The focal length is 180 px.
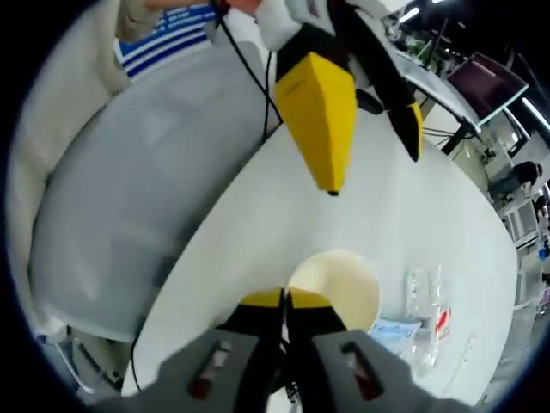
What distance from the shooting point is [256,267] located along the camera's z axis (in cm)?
19.3

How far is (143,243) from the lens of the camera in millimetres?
181

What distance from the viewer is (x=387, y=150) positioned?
0.985 feet

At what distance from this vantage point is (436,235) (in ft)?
0.760

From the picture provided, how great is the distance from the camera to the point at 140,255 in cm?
18.0

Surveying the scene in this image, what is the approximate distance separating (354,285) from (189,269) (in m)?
0.176

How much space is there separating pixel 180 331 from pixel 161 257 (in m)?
0.111

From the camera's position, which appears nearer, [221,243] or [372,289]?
[372,289]

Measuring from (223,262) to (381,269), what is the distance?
7.80 inches

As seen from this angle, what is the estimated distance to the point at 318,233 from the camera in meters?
0.216

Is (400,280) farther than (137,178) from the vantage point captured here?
Yes

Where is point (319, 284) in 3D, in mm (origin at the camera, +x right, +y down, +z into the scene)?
(24, 51, 114)

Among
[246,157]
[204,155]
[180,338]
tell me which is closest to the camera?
[180,338]

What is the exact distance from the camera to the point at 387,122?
0.347m

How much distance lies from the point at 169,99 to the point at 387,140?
0.386 metres

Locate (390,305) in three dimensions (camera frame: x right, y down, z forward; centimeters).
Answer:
(14.1, 12.6, 18.2)

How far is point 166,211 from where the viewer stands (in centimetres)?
20.1

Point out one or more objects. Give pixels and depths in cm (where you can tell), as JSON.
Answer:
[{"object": "cable", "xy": [253, 76]}, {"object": "cup", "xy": [341, 286], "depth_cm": 11.1}, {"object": "packet", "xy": [398, 330], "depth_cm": 14.7}, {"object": "bottle", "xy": [426, 299]}]
